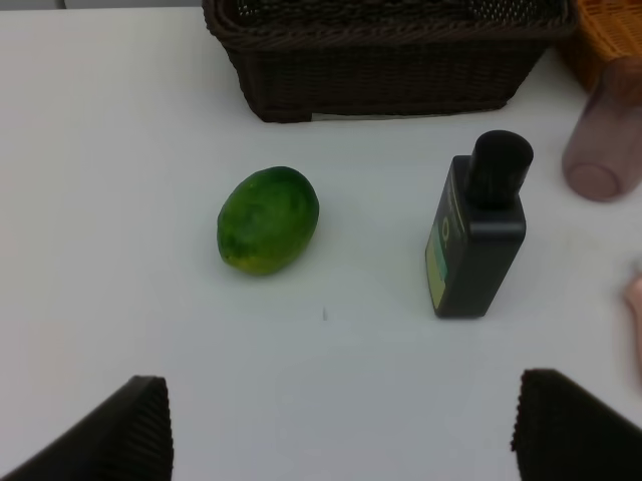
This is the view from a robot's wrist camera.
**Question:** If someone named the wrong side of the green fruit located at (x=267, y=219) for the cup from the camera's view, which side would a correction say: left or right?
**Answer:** right

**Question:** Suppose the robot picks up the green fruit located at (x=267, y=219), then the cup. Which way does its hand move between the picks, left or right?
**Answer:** right

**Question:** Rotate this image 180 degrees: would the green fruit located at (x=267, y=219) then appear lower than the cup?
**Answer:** no

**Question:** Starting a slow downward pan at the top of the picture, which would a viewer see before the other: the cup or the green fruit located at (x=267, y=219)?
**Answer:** the cup

